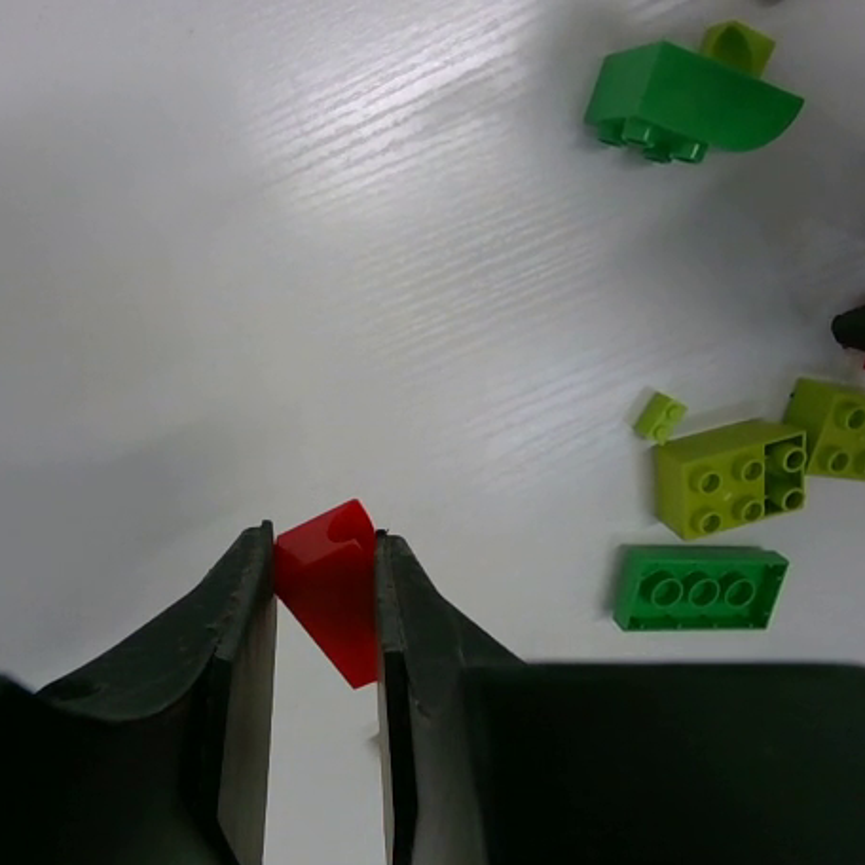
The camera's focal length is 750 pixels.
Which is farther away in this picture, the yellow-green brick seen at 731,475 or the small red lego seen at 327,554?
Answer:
The yellow-green brick is the farther one.
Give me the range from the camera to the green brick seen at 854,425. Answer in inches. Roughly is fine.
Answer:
Around 10 in.
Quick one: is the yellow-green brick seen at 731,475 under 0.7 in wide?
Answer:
No
